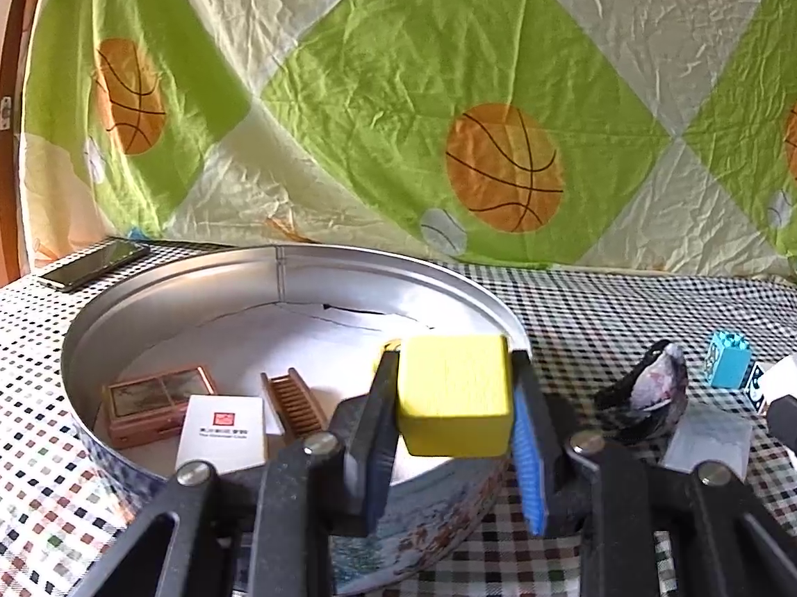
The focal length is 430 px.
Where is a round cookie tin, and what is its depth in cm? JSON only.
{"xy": [119, 309], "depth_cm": 22.0}
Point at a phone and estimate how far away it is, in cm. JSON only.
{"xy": [94, 264], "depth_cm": 37.7}
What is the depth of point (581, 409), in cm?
27.4
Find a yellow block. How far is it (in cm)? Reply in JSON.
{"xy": [454, 396], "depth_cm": 10.0}
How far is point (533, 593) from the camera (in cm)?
13.4
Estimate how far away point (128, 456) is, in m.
0.16
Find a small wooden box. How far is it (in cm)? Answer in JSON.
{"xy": [153, 400], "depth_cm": 18.4}
